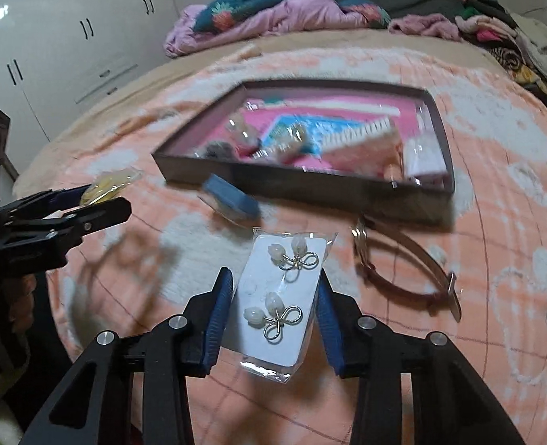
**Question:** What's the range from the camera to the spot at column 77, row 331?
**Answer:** It's about 17.3 cm away.

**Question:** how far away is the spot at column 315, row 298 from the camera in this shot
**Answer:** About 10.8 cm.

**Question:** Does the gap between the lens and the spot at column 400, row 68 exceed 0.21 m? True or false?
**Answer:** True

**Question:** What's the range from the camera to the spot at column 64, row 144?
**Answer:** Maybe 63.5 cm.

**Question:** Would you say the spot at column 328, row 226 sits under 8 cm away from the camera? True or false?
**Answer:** False

